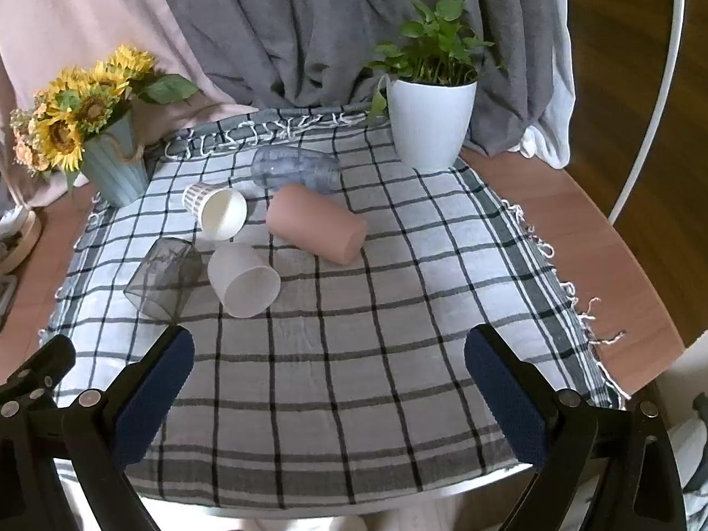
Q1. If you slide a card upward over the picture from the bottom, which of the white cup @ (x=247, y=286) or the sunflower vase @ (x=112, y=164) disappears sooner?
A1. the white cup

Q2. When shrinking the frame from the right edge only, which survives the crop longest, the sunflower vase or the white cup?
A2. the sunflower vase

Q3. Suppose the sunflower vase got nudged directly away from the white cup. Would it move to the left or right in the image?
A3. left

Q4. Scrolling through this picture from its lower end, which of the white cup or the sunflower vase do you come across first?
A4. the white cup

